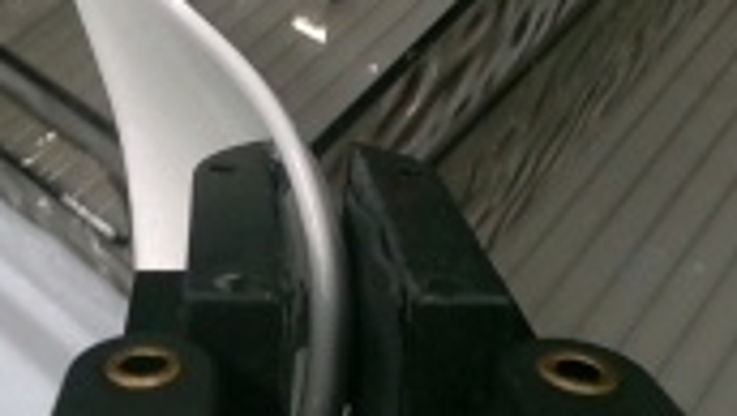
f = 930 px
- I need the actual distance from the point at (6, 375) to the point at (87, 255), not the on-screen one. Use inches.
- Approx. 1.5 inches.
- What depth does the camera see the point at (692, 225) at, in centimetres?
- Approx. 26.6 centimetres.
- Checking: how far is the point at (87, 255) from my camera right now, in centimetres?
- Approx. 24.2 centimetres.
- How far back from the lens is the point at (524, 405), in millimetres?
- Approx. 69 millimetres.
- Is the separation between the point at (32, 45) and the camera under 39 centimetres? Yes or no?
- Yes.
